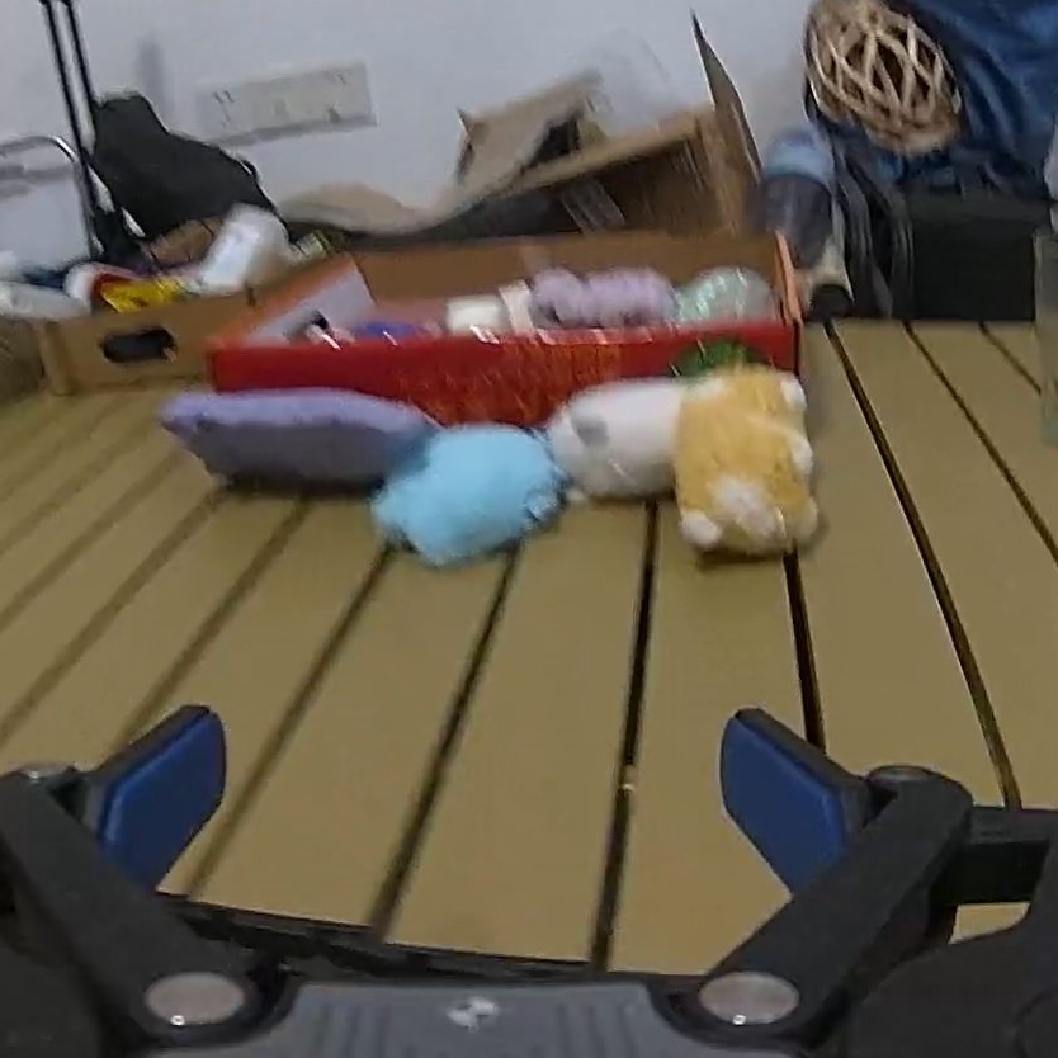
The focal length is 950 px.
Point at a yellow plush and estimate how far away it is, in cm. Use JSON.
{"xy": [738, 450], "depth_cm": 36.5}
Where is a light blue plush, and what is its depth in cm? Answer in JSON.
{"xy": [471, 491], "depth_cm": 41.4}
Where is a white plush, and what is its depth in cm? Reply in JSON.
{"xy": [612, 439], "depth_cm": 41.8}
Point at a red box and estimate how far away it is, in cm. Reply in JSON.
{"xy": [457, 377], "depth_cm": 48.9}
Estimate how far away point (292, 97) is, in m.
1.210
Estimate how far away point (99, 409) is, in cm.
70.1
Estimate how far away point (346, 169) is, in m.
1.243
